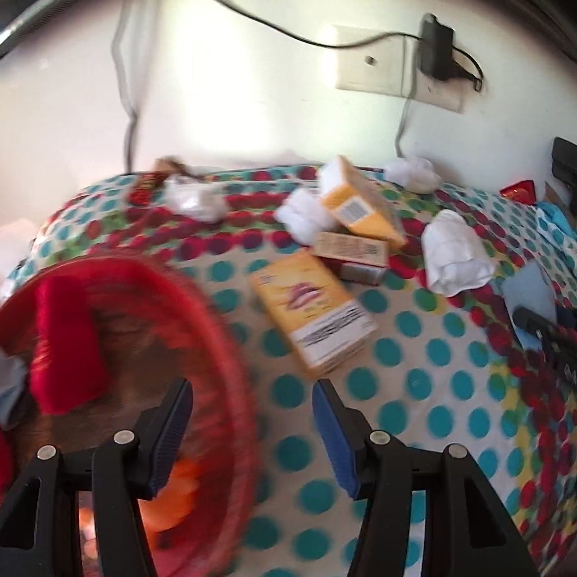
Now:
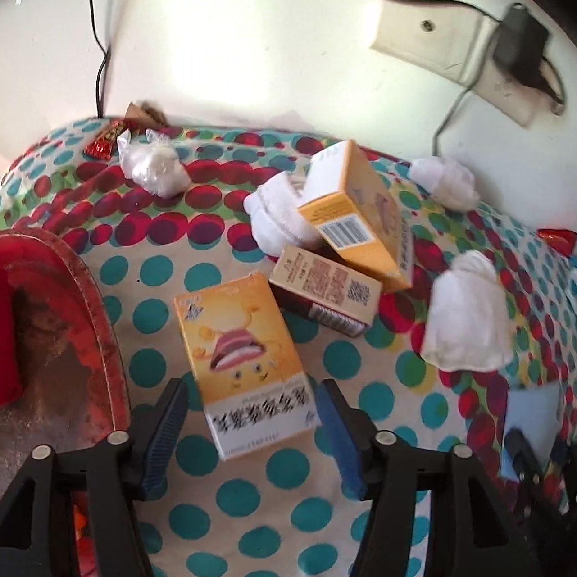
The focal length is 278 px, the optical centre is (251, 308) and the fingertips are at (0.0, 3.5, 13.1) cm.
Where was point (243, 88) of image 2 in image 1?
[248, 137]
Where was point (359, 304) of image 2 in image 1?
[374, 255]
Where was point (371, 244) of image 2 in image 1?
[372, 216]
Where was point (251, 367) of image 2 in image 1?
[317, 302]
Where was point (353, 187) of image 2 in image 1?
[351, 179]
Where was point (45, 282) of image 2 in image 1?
[119, 296]
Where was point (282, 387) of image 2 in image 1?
[342, 310]
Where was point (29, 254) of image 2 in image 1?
[103, 274]
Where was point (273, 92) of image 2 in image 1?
[272, 136]
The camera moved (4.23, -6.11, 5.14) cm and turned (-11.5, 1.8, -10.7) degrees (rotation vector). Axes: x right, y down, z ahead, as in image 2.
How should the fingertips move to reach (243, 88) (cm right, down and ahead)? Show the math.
Match in image 1: (248, 137)
Lens distortion: too large to triangulate
Depth ≈ 20.7 cm
Right of the camera ≈ -0.8 cm
Down from the camera ≈ -21.5 cm
Offset = (right, down, depth) - fingertips = (-0.8, -21.5, 20.7) - (0.0, 3.5, 13.1) = (-0.8, -25.0, 7.6) cm
Between the fingers? no
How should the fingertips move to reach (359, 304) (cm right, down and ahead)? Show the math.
Match in image 1: (374, 255)
Lens distortion: small
Corrected for the turn = (374, 255) rotated by (11.5, -1.8, 10.7) degrees = (383, 220)
Parallax in y = 220 - 304 = -84 px
Pixels from centre = 220 - 308 = -88 px
Depth = (focal length · move down - pixels from centre · move ahead) / parallax = (278 · (-6.11) - (-88) · 5.14) / (-84) = (-1698.58 - (-452.32)) / (-84) = -1246.26 / (-84) = 14.8 cm
Right of the camera ≈ 6.1 cm
Down from the camera ≈ -0.2 cm
Offset = (right, down, depth) - fingertips = (6.1, -0.2, 14.8) - (0.0, 3.5, 13.1) = (6.1, -3.7, 1.7) cm
Between the fingers? no
